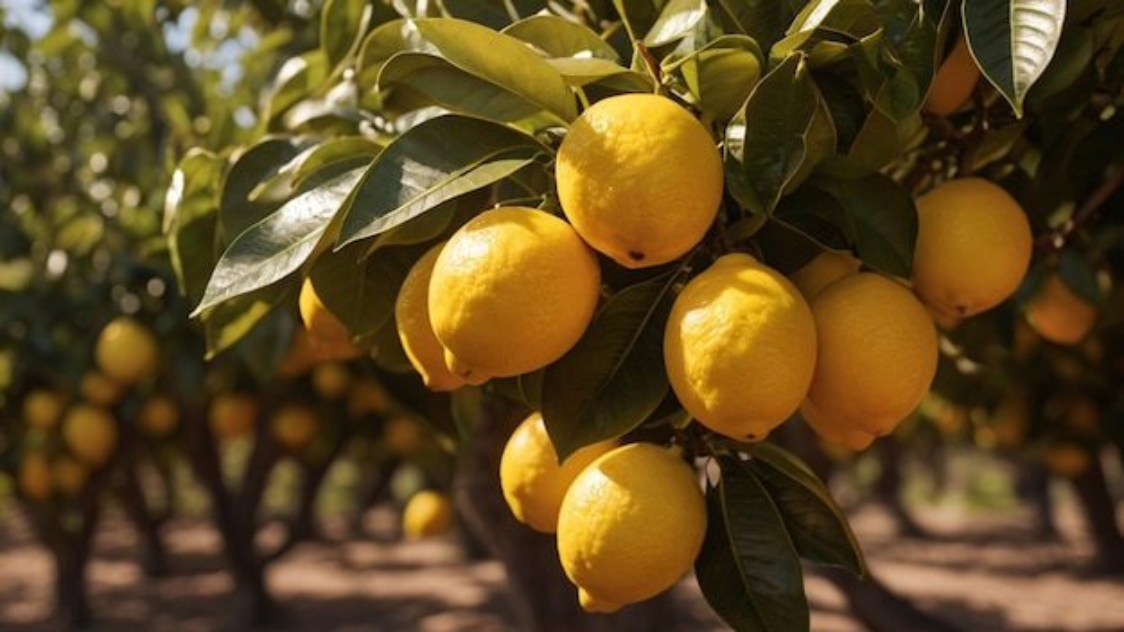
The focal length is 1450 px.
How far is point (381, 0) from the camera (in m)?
0.895
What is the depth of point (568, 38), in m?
0.744
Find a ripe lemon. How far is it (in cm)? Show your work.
Location: (740, 347)
Edges: (737, 254), (744, 438)
Size in pixels = √((744 - 737)² + (438 - 254)²) = 184 px
Actual size ≈ 8.2 cm
Depth = focal length · actual size / size in pixels = 1450 · 8.2 / 184 = 64.6 cm
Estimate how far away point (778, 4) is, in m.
0.744
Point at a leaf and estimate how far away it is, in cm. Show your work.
Location: (433, 171)
Edges: (343, 218), (518, 131)
Size in pixels = √((518 - 343)² + (218 - 131)²) = 195 px
Actual size ≈ 9.1 cm
Depth = focal length · actual size / size in pixels = 1450 · 9.1 / 195 = 67.7 cm
